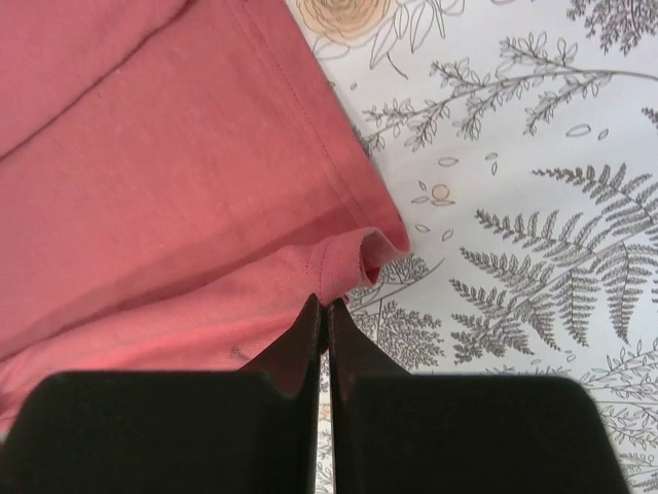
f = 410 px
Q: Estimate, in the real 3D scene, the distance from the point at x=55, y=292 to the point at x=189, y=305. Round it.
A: The distance separating the point at x=55, y=292 and the point at x=189, y=305 is roughly 5 inches.
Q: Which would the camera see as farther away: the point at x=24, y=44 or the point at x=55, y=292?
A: When the point at x=24, y=44 and the point at x=55, y=292 are compared by camera distance, the farther is the point at x=55, y=292.
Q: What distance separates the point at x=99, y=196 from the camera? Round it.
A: The point at x=99, y=196 sits 9 inches from the camera.
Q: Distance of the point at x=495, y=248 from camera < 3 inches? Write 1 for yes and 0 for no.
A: 0
